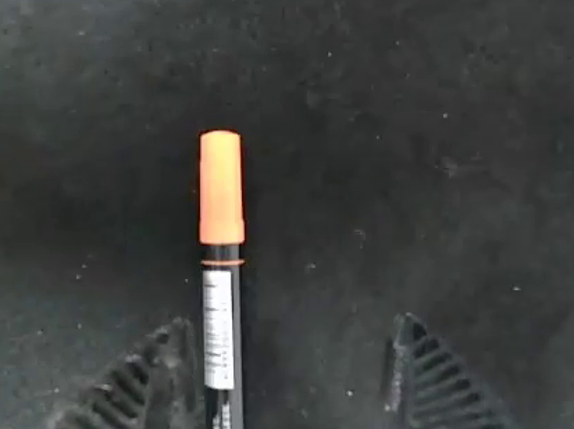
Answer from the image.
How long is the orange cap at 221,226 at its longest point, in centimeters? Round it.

Roughly 3 centimeters.

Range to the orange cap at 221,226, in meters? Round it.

It's about 0.15 meters away.

